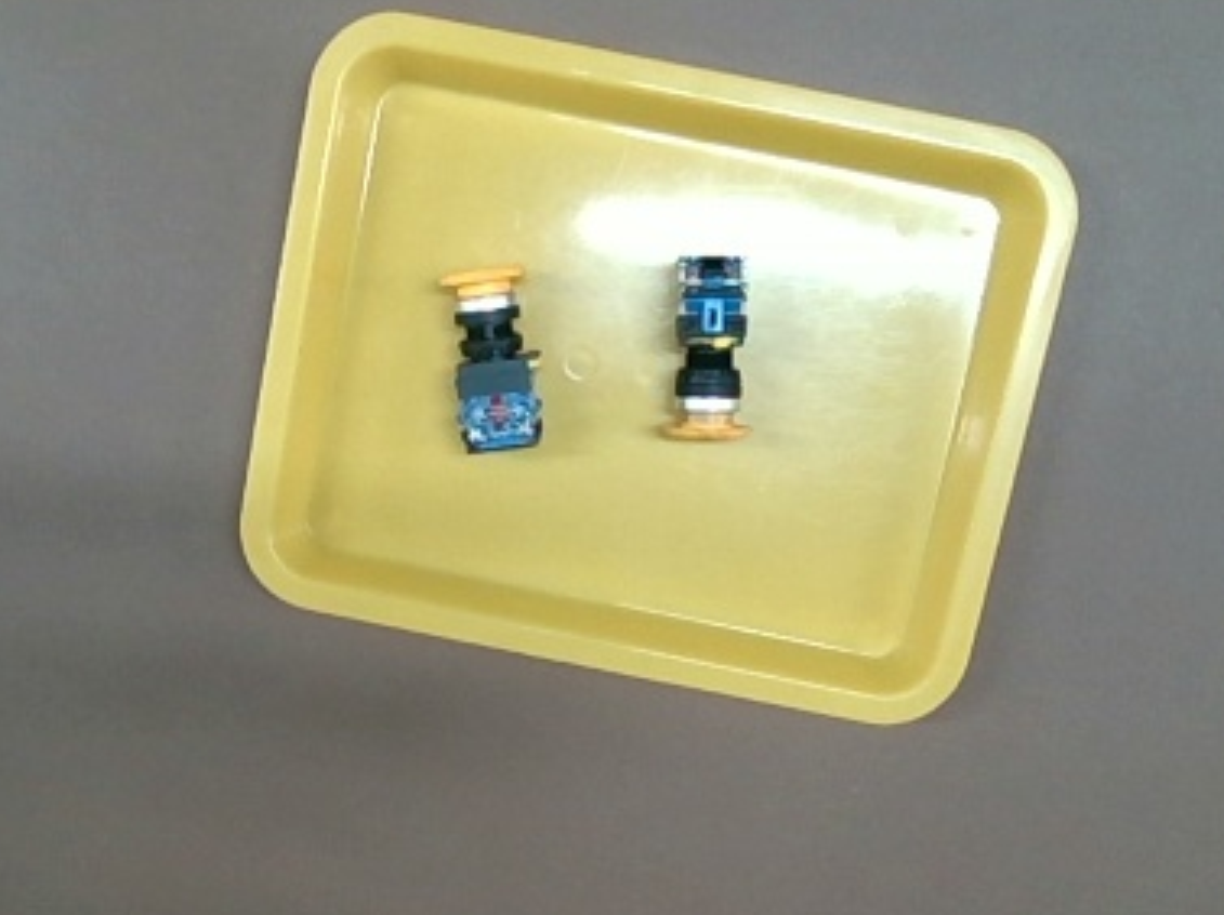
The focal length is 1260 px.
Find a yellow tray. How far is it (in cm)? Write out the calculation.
Position in the image: (800, 562)
Endpoints: (277, 293), (1021, 442)
Size in the image = sqrt((1021 - 277)**2 + (442 - 293)**2) = 759 px
Actual size ~ 33.2 cm
Distance = focal length * actual size / size in the image = 1260 * 33.2 / 759 = 55.1 cm
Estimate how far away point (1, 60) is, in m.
0.57
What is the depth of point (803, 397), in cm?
57.3
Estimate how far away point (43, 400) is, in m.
0.59
